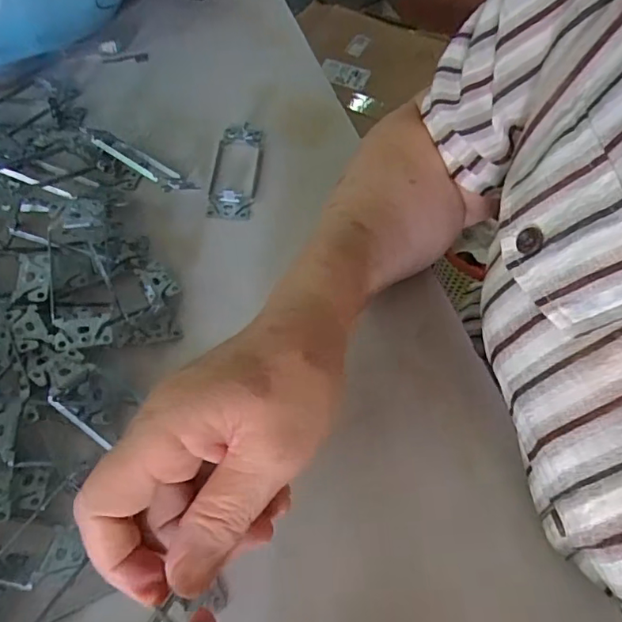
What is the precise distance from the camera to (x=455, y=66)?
1.081 ft

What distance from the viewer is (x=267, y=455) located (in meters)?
0.211

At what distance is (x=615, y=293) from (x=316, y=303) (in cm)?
12.7

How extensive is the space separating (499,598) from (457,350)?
0.148 meters

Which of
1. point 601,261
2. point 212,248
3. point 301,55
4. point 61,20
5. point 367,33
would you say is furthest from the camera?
point 367,33

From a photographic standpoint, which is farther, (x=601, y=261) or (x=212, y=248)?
(x=212, y=248)

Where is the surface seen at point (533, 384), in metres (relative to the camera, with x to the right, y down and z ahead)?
(0.103, 0.034, 0.246)

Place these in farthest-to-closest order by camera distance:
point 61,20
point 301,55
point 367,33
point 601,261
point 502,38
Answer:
point 367,33 → point 301,55 → point 61,20 → point 502,38 → point 601,261

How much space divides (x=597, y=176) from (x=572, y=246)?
3.1cm

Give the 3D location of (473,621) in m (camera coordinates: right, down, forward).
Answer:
(0.084, 0.161, 0.278)

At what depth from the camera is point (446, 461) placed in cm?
32.4

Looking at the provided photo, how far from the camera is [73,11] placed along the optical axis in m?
0.460

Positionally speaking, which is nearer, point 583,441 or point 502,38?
point 583,441

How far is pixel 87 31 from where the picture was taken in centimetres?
47.8

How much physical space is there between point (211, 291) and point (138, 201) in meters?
0.103

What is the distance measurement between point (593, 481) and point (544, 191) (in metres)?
0.128

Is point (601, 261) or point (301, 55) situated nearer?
point (601, 261)

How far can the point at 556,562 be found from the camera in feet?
0.960

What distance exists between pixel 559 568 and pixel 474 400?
0.101 meters

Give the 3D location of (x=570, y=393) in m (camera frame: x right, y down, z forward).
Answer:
(0.113, 0.036, 0.233)

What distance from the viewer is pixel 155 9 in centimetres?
54.9

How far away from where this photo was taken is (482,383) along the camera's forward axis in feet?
1.150

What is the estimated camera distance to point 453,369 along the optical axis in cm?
35.6
